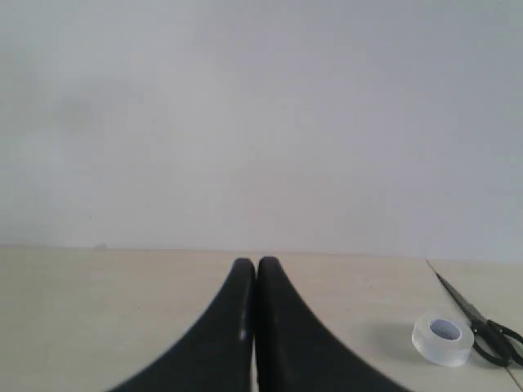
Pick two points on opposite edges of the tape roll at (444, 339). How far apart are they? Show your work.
Physical size ≈ 6.4 cm
Opposite edges: (434, 362), (449, 317)
Apparent size = √((449 − 434)² + (362 − 317)²) = 47 px
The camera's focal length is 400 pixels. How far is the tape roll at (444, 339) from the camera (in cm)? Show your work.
Distance from the camera = focal length × physical size / apparent size = 400 × 6.4 / 47 = 54.5 cm
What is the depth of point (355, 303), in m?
0.61
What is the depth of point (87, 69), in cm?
57.9
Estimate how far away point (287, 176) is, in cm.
65.7
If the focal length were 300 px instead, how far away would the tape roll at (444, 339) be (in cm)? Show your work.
Distance from the camera = focal length × physical size / apparent size = 300 × 6.4 / 47 = 40.9 cm
